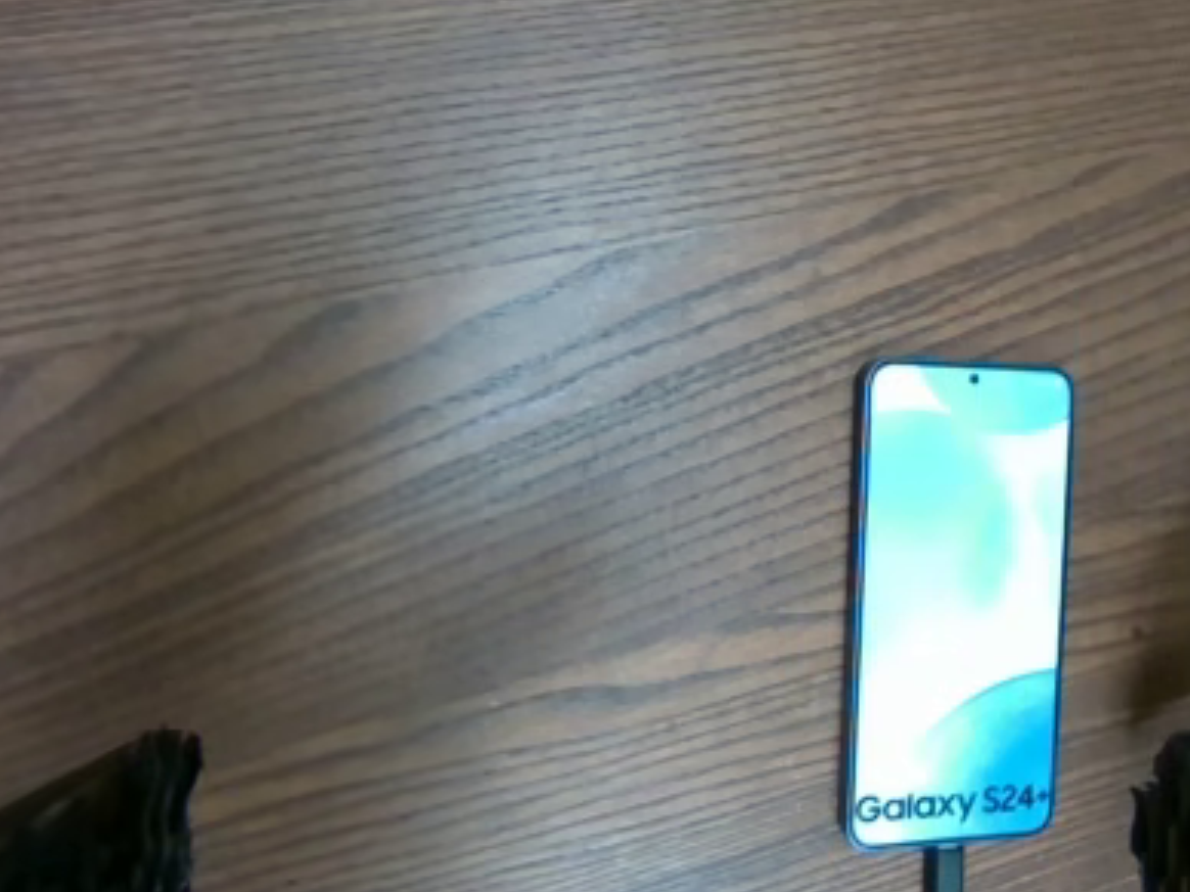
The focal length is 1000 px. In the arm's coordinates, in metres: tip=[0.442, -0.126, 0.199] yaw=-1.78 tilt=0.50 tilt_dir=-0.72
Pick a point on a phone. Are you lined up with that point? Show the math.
Phone: at (964, 421)
Going straight down, the gripper lands at: (497, 548)
Error right in the image ~ 0.147 m
Error up in the image ~ 0.038 m
Image right, in the arm's axes = (cos(yaw), sin(yaw)) = (cos(-1.78), sin(-1.78)) = (-0.208, -0.978)
Image up, in the arm's axes = (-sin(yaw), cos(yaw)) = (0.978, -0.208)
Move = error right * image right + error up * image up = 0.147 * (-0.208, -0.978) + 0.038 * (0.978, -0.208) = (0.007, -0.152) m
Target = tip + move = (0.442, -0.126) + (0.007, -0.152) = (0.449, -0.278) m
Length of the move = sqrt(0.007**2 + (-0.152)**2) = 0.152 m
Lined up (within 0.02 m)? 0.152 >= 0.02, so no
